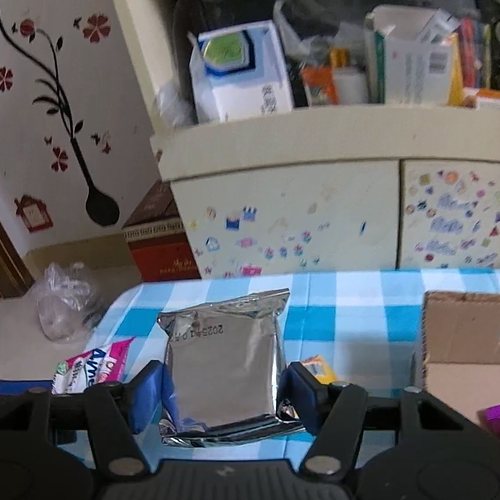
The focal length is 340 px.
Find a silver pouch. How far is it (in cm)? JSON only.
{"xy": [224, 361], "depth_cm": 13.1}
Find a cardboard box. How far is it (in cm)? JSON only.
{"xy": [476, 369], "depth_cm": 23.4}
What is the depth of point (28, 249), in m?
1.190
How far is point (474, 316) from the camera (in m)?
0.217
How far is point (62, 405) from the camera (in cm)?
8.0
